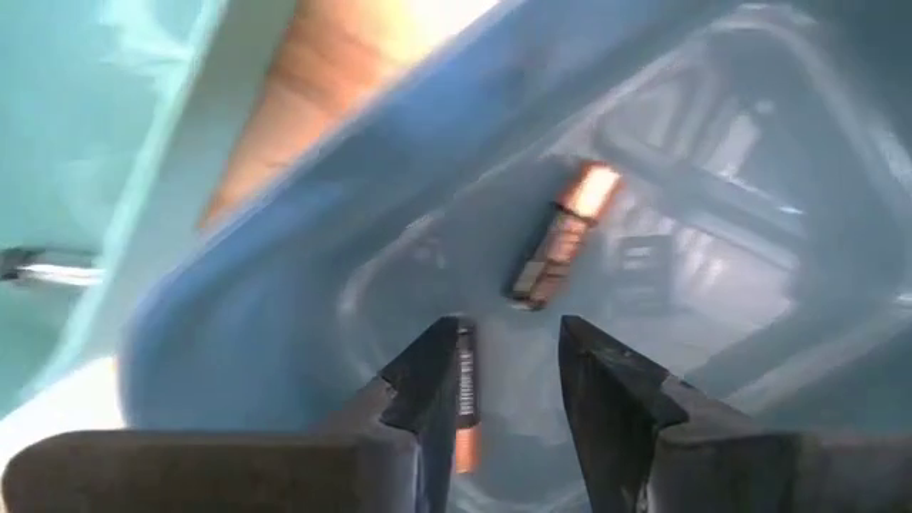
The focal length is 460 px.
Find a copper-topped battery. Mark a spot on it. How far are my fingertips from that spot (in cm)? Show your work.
Where the fingertips would meet: pixel (507, 340), depth ~ 10.9 cm
Copper-topped battery: pixel (584, 201), depth ~ 14.1 cm
Forward = object depth - fingertip depth = 14.1 - 10.9 = 3.2 cm
Right of the fingertips ~ 2.7 cm
Down from the fingertips ~ -3.7 cm
Total distance = sqrt(forward**2 + right**2 + down**2) = sqrt(3.2**2 + 2.7**2 + (-3.7)**2) = 5.6 cm
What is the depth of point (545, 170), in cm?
14.7
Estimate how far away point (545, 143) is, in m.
0.147
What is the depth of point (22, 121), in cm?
16.4
